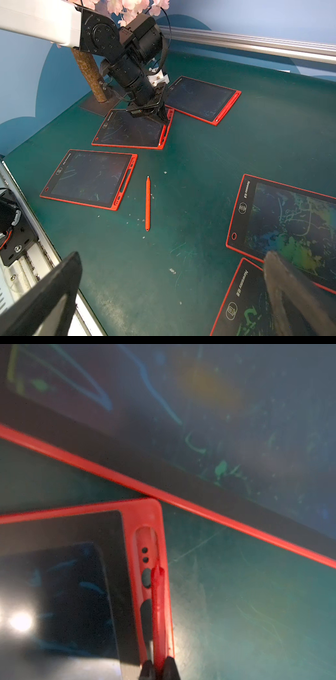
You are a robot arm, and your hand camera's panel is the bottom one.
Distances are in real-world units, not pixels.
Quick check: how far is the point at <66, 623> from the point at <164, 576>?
roughly 4.2 cm
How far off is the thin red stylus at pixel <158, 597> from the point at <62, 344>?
7.8 cm or so.
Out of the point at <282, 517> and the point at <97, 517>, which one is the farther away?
The point at <282, 517> is deeper.
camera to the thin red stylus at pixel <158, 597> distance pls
Somewhere near 7.8 cm.
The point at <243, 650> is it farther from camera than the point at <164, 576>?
yes
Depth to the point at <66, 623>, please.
7.9 cm or so.
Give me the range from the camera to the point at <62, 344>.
Somewhere near 6.6 cm.
